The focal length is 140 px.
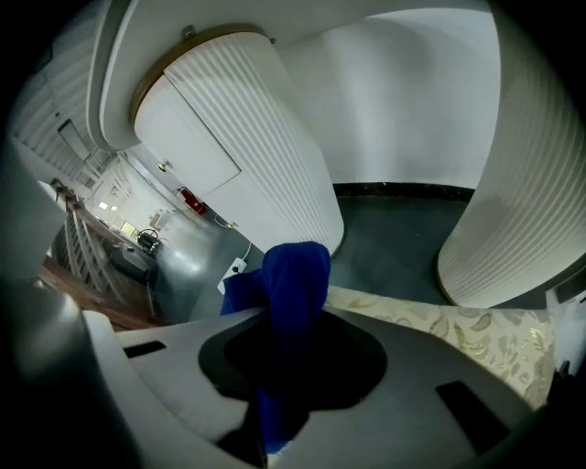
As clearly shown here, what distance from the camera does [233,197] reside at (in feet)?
0.931

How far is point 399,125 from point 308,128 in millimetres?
377

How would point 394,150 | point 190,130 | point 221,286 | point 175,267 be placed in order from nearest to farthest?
point 190,130 < point 394,150 < point 221,286 < point 175,267

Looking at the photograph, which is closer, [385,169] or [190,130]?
[190,130]

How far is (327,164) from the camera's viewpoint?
62.3 centimetres

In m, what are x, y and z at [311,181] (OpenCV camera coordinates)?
(0.043, -0.134, 0.332)

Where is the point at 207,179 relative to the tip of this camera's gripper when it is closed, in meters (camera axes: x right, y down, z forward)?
(-0.171, -0.165, 0.136)

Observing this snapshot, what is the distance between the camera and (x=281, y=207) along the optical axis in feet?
1.055

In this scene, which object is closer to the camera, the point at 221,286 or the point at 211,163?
the point at 211,163

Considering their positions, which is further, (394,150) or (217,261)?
(217,261)

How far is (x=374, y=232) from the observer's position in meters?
0.565

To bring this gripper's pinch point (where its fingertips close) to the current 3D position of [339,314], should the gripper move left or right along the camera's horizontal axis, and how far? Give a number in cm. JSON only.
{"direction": "right", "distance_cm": 3.7}

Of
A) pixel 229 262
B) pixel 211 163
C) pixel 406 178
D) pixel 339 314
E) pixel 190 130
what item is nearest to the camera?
pixel 339 314

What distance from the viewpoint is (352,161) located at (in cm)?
55.7

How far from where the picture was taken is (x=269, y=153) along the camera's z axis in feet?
0.770

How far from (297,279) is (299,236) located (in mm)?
322

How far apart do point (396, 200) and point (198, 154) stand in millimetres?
788

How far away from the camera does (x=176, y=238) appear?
172.8cm

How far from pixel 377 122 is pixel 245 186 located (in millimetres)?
521

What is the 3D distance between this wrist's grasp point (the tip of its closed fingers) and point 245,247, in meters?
0.829

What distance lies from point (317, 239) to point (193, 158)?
396 millimetres

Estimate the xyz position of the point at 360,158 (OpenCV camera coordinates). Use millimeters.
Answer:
(288, -336, 531)

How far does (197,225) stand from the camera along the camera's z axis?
4.985ft

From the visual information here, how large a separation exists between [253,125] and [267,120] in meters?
0.028

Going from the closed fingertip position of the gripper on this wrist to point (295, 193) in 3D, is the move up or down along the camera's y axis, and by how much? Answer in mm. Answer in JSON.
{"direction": "up", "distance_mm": 150}

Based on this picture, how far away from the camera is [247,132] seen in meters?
0.195

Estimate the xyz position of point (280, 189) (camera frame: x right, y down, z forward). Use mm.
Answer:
(-31, -100, 291)
